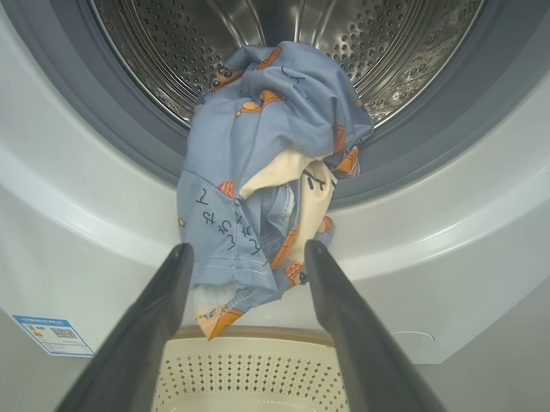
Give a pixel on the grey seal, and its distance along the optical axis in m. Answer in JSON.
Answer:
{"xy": [107, 108], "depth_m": 0.178}

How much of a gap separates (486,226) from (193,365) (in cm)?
33.7

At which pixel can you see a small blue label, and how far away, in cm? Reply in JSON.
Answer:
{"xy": [52, 335], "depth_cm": 32.7}

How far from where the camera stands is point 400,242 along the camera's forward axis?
25.7 centimetres

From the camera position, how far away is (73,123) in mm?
171

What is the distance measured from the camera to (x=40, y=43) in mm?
141

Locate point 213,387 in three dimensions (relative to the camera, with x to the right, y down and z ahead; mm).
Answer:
(-81, 238, 368)

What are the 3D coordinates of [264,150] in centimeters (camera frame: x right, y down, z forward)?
(-0.6, -3.5, 17.6)

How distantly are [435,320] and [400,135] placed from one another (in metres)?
0.226

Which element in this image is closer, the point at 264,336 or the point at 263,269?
the point at 263,269

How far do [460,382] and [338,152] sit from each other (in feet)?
1.388

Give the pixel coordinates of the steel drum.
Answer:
[405, 46]

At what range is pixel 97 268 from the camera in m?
0.244

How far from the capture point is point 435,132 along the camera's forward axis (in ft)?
0.659

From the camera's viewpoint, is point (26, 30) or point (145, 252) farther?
point (145, 252)

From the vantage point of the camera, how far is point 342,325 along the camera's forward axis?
0.077 metres

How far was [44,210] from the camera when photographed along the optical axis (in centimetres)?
20.2

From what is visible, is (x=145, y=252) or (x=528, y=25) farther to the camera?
(x=145, y=252)

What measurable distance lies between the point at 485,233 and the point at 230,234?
20.5cm

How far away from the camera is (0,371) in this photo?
355 mm
